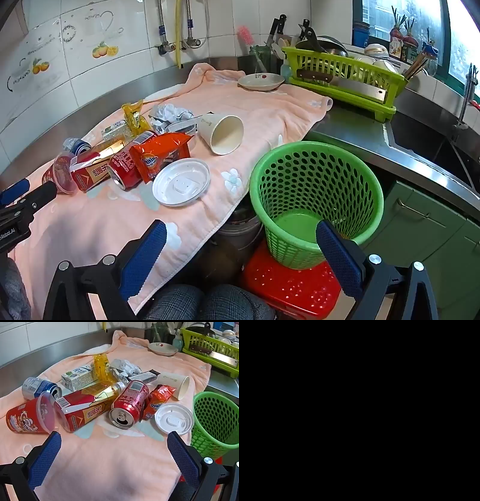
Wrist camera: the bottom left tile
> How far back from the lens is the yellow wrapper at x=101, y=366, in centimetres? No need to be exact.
Maybe 37 centimetres.
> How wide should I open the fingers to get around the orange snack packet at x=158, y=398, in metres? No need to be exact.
I'd estimate 0.03 metres.
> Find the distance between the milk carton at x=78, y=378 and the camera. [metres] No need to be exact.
Depth: 0.38 metres.
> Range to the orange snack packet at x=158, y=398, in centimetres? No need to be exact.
I'd estimate 25 centimetres.
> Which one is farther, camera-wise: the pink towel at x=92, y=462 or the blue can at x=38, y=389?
The more distant is the blue can.
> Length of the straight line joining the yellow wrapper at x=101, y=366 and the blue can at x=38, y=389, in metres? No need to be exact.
Roughly 0.19 metres.
